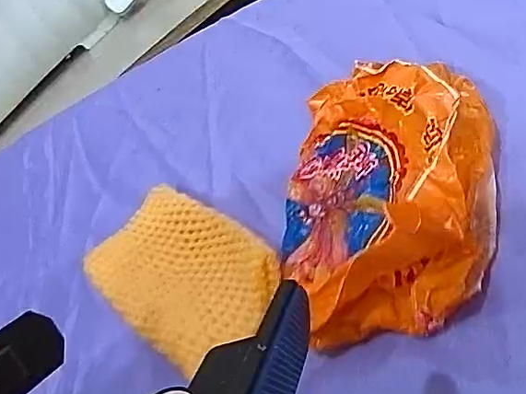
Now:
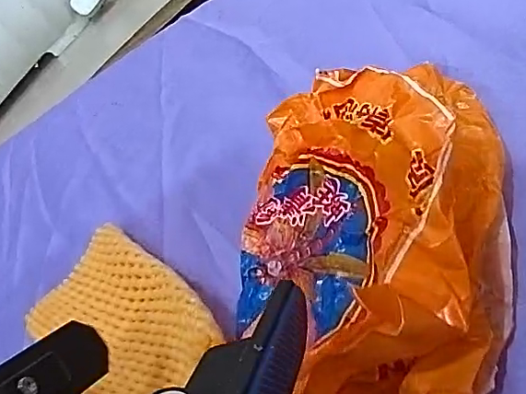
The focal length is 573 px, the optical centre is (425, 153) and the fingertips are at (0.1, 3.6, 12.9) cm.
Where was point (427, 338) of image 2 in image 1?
[435, 240]
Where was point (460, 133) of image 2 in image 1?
[461, 113]
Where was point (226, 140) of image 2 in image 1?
[267, 117]
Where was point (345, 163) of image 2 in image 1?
[375, 130]
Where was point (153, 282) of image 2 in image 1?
[207, 226]
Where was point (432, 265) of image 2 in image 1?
[439, 193]
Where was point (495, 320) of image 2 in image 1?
[482, 244]
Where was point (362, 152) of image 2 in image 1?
[389, 121]
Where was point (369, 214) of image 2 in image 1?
[392, 167]
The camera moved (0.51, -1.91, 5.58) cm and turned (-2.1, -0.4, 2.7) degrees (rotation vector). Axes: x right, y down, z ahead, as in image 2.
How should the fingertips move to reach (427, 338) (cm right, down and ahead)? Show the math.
Match in image 1: (435, 240)
Lens distortion: small
Corrected for the turn = (435, 240) rotated by (2.1, 0.4, -2.7) degrees = (443, 218)
Shift in y = 218 - 338 = -120 px
Pixels from centre = 218 - 153 = 65 px
Depth = (focal length · move down - pixels from centre · move ahead) / shift = (573 · (-1.91) - 65 · 5.58) / (-120) = (-1094.43 - 362.7) / (-120) = -1457.13 / (-120) = 12.1 cm
Right of the camera ≈ 0.0 cm
Down from the camera ≈ 4.1 cm
From the fingertips = (right, down, depth) - fingertips = (0.0, 4.1, 12.1) - (0.1, 3.6, 12.9) = (-0.1, 0.5, -0.8) cm
Between the fingers? yes
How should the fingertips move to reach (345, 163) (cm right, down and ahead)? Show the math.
Match in image 1: (375, 130)
Lens distortion: small
Corrected for the turn = (375, 130) rotated by (2.1, 0.4, -2.7) degrees = (377, 111)
Shift in y = 111 - 163 = -52 px
Pixels from centre = 111 - 153 = -42 px
Depth = (focal length · move down - pixels from centre · move ahead) / shift = (573 · (-1.91) - (-42) · 5.58) / (-52) = (-1094.43 - (-234.36)) / (-52) = -860.07 / (-52) = 16.5 cm
Right of the camera = (x - centre x) · depth / focal length = (345 - 425) · 16.5 / 573 = -2.3 cm
Down from the camera = (y - centre y) · depth / focal length = (163 - 153) · 16.5 / 573 = 0.3 cm
From the fingertips = (right, down, depth) - fingertips = (-2.3, 0.3, 16.5) - (0.1, 3.6, 12.9) = (-2.4, -3.3, 3.6) cm
Between the fingers? no
